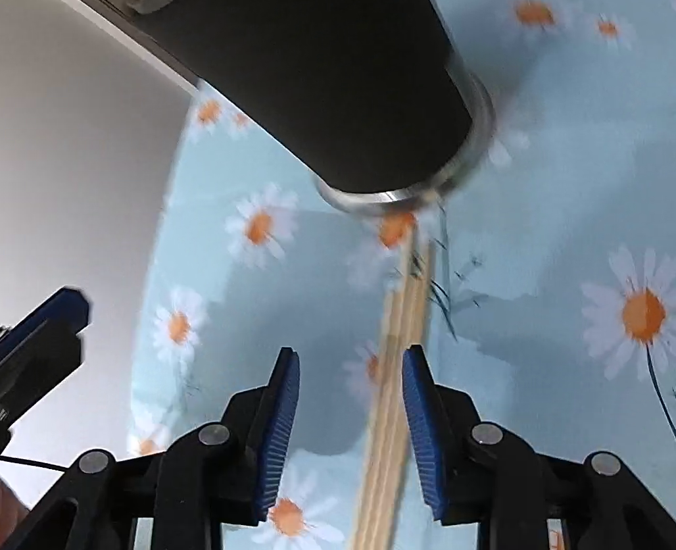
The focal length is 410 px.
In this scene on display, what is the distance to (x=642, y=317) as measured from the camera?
0.140 metres

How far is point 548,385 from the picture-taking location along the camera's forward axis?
156 mm

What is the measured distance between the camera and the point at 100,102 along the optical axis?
1.236m

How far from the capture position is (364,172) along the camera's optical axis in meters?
0.194

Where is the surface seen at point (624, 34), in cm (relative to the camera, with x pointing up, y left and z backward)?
(14.7, -17.6, -16.8)

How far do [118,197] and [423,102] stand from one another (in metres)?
1.473

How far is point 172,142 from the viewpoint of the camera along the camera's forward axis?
1.570 m

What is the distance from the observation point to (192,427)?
0.252 metres

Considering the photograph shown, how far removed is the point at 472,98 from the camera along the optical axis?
0.624 feet

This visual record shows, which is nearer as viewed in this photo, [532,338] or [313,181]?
[532,338]

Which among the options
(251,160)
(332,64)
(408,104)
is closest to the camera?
(332,64)

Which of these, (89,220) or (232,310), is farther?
(89,220)

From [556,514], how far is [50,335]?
0.477 ft

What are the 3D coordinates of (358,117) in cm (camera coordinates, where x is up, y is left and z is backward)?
(6.3, -0.8, -15.4)

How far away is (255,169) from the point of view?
288mm

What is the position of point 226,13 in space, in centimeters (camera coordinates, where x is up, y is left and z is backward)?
(7.8, 3.4, -10.0)

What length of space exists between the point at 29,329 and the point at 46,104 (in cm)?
139.9

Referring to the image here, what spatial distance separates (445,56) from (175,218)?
256 mm

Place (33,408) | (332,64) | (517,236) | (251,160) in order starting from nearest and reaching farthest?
(332,64) → (517,236) → (251,160) → (33,408)

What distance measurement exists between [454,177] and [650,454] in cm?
16.8

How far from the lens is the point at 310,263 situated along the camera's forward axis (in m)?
0.239

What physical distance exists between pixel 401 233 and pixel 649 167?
0.139 m

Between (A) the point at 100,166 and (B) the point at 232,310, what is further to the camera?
(A) the point at 100,166
